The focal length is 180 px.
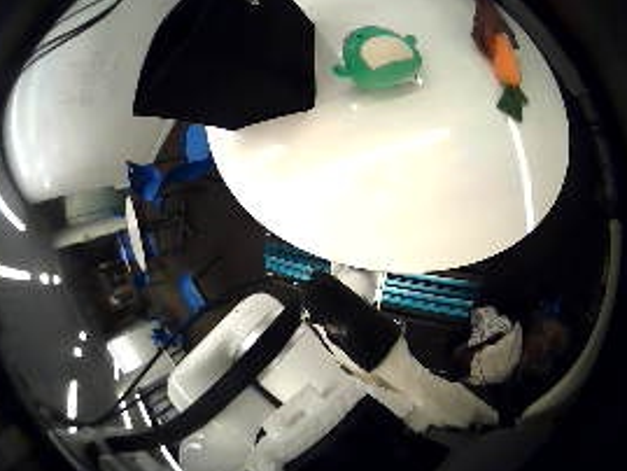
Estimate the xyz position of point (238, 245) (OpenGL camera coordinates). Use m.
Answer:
(-0.825, -0.119, -1.838)

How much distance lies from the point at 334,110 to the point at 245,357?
16.91 inches

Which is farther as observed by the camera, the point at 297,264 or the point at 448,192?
the point at 297,264

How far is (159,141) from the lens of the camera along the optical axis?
7.475 feet

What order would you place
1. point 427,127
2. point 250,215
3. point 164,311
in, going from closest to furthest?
point 427,127 < point 250,215 < point 164,311

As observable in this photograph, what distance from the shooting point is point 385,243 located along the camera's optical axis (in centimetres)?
32.9

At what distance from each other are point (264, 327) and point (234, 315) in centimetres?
3.9

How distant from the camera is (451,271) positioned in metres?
0.335

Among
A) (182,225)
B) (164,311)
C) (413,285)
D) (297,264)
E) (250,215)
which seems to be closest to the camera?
(413,285)

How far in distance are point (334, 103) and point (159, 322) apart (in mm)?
7679

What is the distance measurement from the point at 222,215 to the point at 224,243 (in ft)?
1.118

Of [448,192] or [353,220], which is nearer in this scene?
[448,192]

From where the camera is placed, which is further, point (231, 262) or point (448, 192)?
point (231, 262)

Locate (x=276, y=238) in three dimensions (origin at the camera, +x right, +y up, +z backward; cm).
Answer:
(-11.5, -1.1, -53.3)

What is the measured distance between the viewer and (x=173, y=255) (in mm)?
2813

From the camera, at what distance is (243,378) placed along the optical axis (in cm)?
13.3

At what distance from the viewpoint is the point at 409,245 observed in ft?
1.017

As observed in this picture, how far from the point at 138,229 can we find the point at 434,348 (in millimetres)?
2812

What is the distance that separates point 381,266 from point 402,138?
0.808 feet

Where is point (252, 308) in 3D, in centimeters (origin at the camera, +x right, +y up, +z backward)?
(-7.2, -9.0, -19.5)

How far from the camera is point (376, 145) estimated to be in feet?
0.970

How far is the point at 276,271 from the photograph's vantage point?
55.9cm

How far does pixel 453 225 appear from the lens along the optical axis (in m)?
0.265
